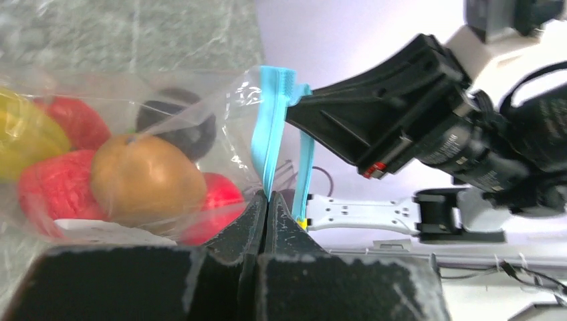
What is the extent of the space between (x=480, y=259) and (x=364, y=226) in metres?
0.391

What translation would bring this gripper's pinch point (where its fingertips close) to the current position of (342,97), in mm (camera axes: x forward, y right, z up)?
(60, 49, 64)

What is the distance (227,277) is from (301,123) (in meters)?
0.195

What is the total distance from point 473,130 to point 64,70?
16.15 inches

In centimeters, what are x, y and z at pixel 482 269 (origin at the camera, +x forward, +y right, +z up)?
(70.2, 49.1, -26.3)

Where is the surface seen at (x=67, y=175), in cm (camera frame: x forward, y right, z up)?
(23.8, -17.9, -1.1)

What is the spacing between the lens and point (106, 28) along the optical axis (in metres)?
0.374

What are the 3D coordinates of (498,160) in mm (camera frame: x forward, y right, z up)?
(223, 168, 1)

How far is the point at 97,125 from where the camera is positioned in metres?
0.278

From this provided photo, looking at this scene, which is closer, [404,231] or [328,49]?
[404,231]

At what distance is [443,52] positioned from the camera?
0.637 ft

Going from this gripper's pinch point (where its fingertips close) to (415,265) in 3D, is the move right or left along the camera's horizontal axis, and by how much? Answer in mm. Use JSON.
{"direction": "right", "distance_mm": 22}

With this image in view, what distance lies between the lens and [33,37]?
0.982ft

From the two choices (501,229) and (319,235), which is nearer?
(501,229)

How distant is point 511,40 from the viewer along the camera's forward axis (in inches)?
6.78

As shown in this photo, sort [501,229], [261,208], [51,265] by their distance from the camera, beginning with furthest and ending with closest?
[501,229]
[261,208]
[51,265]

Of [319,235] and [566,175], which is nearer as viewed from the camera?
[566,175]

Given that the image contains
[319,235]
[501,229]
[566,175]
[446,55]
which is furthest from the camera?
[319,235]

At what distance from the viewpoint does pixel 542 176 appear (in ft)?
0.772

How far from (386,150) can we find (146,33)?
0.402m

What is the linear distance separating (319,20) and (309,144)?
22.75 inches

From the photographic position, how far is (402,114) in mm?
203

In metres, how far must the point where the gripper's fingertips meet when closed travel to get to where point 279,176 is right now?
0.632

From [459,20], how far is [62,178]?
0.745 meters

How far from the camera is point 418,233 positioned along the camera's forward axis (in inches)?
19.15

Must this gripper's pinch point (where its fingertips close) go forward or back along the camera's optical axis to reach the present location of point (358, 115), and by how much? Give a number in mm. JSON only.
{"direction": "forward", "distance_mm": 70}

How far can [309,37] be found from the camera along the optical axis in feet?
2.430
